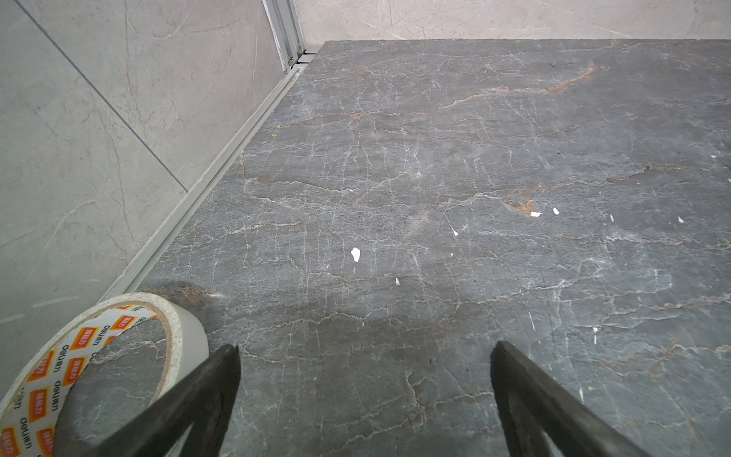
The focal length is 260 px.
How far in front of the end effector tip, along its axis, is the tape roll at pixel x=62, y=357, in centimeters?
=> 3.4
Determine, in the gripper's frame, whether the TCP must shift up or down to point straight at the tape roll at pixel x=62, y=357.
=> down
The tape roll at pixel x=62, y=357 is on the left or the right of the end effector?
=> left
